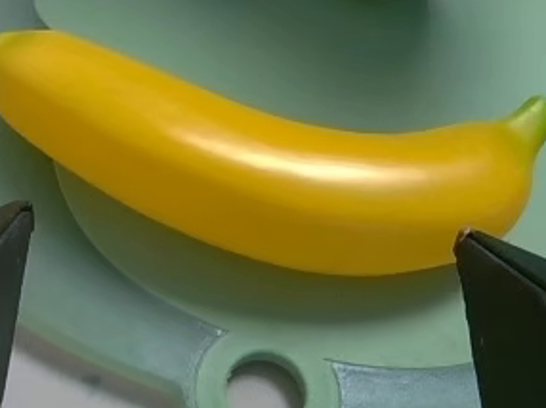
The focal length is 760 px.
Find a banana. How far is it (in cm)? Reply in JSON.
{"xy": [279, 161], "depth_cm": 18.7}
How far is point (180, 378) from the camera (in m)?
0.187
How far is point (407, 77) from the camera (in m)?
0.246
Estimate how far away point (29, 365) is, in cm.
19.1
